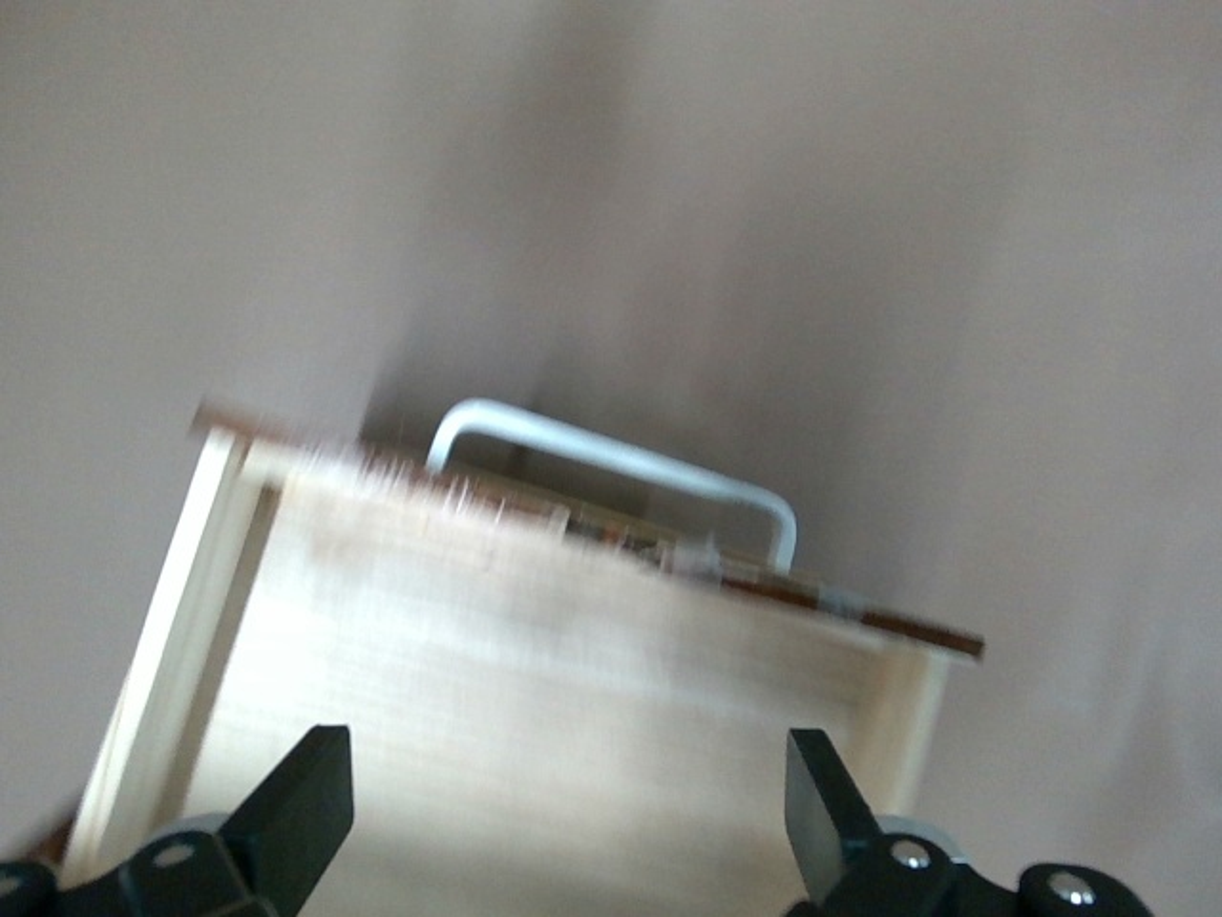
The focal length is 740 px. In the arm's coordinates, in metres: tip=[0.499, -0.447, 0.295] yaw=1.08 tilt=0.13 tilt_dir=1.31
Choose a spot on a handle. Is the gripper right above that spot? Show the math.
Handle: at (478, 415)
Where the gripper would land: (547, 578)
Offset right in the picture ≈ -0.035 m
Offset up in the picture ≈ 0.078 m
Picture right, in the arm's axes = (cos(yaw), sin(yaw)) = (cos(1.08), sin(1.08)) = (0.471, 0.882)
Picture up, in the arm's axes = (-sin(yaw), cos(yaw)) = (-0.882, 0.471)
Move = offset right × picture right + offset up × picture up = -0.035 × (0.471, 0.882) + 0.078 × (-0.882, 0.471) = (-0.085, 0.006) m
New position = tip + move = (0.499, -0.447) + (-0.085, 0.006) = (0.414, -0.441) m
Distance to move = √((-0.085)² + 0.006²) = 0.085 m
Lined up (within 0.02 m)? 0.085 ≥ 0.02, so no
